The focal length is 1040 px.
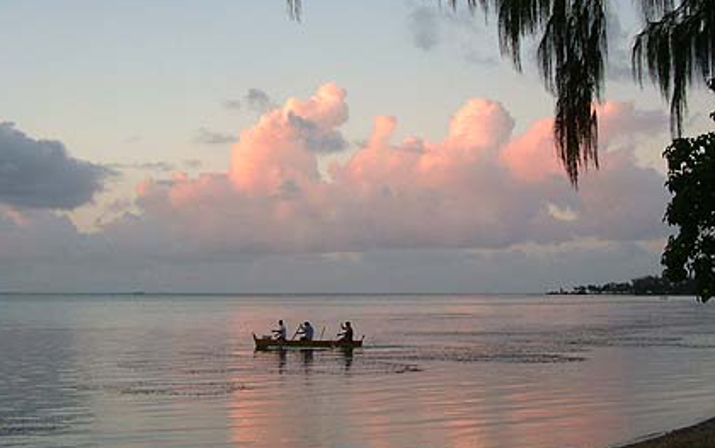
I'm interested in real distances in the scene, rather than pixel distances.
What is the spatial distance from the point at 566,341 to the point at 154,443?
53411mm

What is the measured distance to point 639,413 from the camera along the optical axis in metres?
30.0

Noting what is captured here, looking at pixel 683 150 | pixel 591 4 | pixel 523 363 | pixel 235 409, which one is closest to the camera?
pixel 591 4

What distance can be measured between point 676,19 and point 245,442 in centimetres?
1891

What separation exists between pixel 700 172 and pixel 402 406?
1931cm

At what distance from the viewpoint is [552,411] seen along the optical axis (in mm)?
30550

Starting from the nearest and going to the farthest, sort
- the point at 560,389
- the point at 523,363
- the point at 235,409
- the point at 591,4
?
the point at 591,4 < the point at 235,409 < the point at 560,389 < the point at 523,363

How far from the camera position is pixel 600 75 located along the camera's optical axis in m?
6.55

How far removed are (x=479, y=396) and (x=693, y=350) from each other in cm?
3094

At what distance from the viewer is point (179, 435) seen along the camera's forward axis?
25627 mm

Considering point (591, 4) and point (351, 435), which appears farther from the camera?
point (351, 435)

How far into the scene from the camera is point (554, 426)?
89.3 feet

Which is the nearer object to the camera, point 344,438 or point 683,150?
point 683,150

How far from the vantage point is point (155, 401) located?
3410cm

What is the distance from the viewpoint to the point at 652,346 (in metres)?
65.4

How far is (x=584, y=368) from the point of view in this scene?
47.1 meters

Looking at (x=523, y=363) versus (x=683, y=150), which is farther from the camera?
(x=523, y=363)

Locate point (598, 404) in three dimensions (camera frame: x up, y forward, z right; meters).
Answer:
(-5.67, 32.56, 7.57)

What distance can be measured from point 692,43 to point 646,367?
42.7 metres

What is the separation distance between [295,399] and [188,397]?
3.57m

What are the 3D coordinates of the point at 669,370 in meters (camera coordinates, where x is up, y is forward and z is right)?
(-6.49, 45.79, 13.85)

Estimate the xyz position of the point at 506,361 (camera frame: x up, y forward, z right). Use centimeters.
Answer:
(-687, 5168, 743)

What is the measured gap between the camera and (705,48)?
7.33 meters
